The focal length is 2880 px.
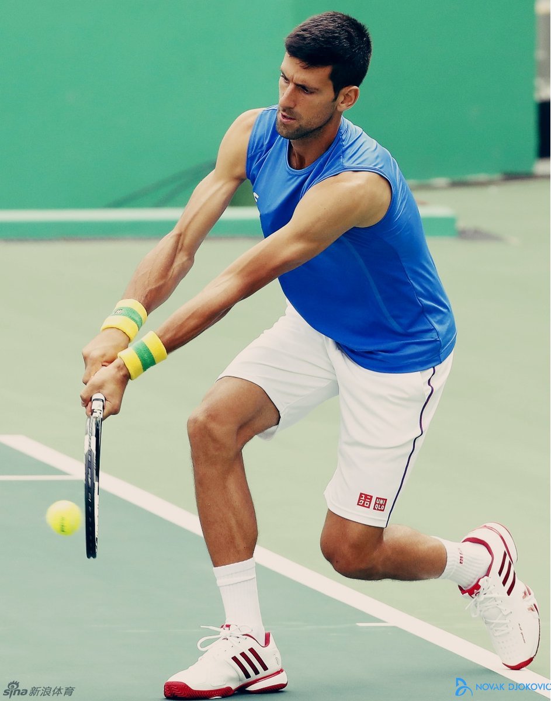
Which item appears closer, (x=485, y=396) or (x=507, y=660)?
(x=507, y=660)

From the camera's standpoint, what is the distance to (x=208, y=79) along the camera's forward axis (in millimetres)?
31437

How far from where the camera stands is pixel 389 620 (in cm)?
1015

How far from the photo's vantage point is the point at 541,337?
2012 cm

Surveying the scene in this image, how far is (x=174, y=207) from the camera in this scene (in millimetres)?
31922

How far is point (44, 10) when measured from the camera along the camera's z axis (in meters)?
30.3

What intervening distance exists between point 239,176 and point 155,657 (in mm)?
1627

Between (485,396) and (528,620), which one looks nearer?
(528,620)

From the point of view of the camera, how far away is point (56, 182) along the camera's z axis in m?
31.2

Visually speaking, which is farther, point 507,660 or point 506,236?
point 506,236

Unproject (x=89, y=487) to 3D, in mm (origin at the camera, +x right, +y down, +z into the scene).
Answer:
(-506, 372, 7824)

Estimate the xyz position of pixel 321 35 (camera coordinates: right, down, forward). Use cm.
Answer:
(14, -93, 855)

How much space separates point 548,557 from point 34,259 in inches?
592

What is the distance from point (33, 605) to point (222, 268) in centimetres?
1494

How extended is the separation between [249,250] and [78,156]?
74.9ft

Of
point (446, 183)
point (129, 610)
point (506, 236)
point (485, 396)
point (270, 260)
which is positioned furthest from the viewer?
point (446, 183)

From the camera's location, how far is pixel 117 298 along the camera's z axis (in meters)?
22.3

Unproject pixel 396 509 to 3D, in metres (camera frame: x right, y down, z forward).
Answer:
(0.53, 0.70, 12.73)

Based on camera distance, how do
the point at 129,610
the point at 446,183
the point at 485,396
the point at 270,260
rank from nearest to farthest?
the point at 270,260 < the point at 129,610 < the point at 485,396 < the point at 446,183

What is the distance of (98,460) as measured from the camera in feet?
26.8

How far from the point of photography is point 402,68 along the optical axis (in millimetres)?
38062

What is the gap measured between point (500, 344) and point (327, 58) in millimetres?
11273

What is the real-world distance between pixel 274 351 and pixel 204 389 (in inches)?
288
